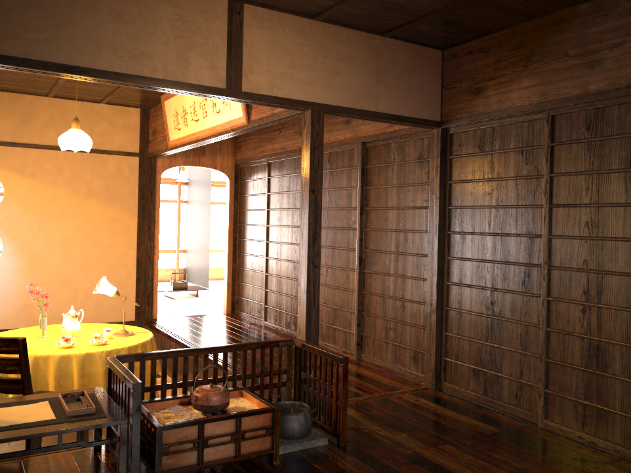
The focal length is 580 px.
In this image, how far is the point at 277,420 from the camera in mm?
3003

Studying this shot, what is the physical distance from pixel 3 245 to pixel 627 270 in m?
6.01

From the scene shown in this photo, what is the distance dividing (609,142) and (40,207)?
5759mm

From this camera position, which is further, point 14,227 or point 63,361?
point 14,227

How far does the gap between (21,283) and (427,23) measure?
5153 mm

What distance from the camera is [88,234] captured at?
6801mm

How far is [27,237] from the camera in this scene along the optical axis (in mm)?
6472

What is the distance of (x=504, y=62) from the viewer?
3.91m

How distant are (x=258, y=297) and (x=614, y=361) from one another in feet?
15.2

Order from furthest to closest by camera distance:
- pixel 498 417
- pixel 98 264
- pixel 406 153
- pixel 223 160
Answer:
pixel 223 160 → pixel 98 264 → pixel 406 153 → pixel 498 417

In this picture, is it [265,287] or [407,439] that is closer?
[407,439]

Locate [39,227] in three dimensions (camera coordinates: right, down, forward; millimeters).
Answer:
(-3096, -107, 6529)

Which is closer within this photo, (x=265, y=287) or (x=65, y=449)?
(x=65, y=449)

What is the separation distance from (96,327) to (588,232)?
4115 millimetres

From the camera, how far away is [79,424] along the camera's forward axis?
258cm

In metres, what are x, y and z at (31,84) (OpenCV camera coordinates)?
(-2.92, -1.57, 5.95)

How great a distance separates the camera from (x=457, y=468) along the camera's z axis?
303cm

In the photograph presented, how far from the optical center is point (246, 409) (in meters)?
3.10

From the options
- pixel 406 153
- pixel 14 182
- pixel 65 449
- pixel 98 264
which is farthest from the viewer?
pixel 98 264

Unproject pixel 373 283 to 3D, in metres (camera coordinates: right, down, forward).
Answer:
(0.52, 0.43, 5.24)

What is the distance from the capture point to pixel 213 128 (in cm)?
524

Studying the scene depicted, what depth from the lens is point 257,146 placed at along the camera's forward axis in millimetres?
7163

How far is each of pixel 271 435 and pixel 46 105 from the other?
515 centimetres
